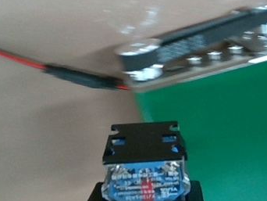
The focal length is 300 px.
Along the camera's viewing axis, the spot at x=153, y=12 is 9.5 inches out.
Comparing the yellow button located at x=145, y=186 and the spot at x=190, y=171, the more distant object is the spot at x=190, y=171.
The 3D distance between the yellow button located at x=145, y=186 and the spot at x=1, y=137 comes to 7.5 inches.
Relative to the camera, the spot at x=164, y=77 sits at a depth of 7.6 inches.
